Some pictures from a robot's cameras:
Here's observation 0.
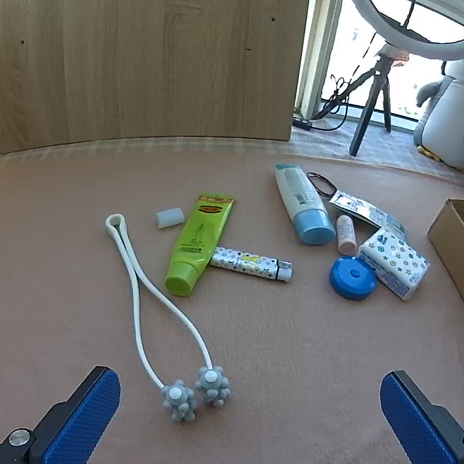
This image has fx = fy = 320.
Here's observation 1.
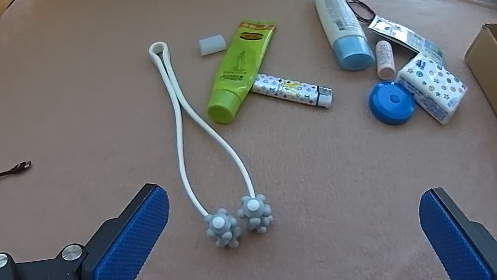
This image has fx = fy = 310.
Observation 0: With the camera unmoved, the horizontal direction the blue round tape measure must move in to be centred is left.
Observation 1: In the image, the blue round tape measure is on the right.
